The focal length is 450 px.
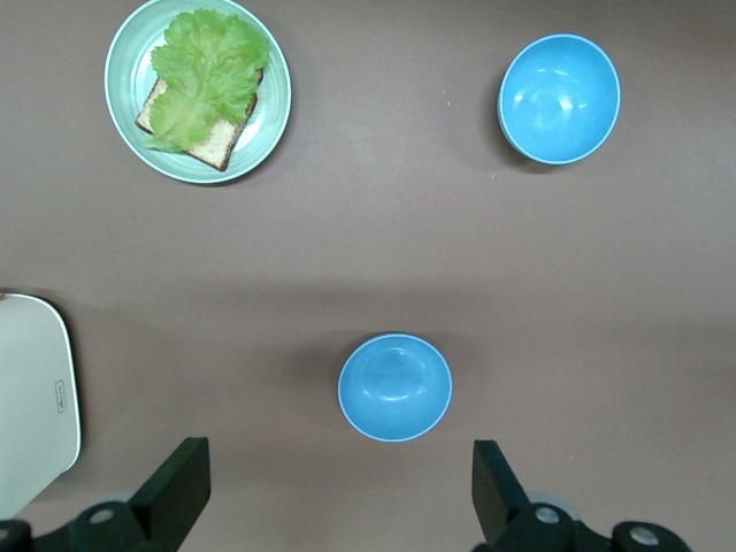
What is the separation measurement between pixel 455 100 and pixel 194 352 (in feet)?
1.45

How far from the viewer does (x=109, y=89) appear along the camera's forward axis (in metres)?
0.48

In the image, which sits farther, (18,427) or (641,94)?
(641,94)

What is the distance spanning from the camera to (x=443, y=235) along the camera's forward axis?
0.55 meters

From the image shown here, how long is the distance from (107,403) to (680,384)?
752 mm

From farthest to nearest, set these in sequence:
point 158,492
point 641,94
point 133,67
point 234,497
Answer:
point 234,497, point 641,94, point 133,67, point 158,492

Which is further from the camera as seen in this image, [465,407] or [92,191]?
[465,407]

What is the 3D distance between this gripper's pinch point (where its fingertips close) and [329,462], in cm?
46.5

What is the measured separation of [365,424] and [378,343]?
0.327ft

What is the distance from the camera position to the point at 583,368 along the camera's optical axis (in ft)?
1.92

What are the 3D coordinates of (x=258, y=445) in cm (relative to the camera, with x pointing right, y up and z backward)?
(-14.8, -21.5, -58.1)

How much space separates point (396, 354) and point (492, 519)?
1.437 ft

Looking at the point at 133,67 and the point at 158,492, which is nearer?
the point at 158,492

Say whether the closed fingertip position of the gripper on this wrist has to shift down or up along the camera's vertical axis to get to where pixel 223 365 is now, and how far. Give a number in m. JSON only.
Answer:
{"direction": "down", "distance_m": 0.044}

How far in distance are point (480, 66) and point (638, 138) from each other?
21.5cm

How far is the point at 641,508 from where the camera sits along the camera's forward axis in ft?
2.05

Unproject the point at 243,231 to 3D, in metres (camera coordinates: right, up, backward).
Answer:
(-0.154, 0.059, -0.534)

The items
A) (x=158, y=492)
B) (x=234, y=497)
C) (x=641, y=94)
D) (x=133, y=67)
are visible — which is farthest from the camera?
(x=234, y=497)

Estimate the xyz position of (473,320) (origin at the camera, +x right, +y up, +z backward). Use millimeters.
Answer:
(129, -50, -566)

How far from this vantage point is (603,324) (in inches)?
22.65

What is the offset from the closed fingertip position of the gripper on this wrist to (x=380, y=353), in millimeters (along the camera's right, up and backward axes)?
(21, -29, -395)

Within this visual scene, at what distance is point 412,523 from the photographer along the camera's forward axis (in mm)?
612

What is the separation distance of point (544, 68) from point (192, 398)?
0.58m

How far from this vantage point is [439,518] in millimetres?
613

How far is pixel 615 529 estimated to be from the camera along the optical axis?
100 millimetres

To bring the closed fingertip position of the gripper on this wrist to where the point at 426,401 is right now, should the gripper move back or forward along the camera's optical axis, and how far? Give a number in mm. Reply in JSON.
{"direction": "forward", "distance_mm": 387}

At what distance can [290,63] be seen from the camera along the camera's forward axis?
50.5cm
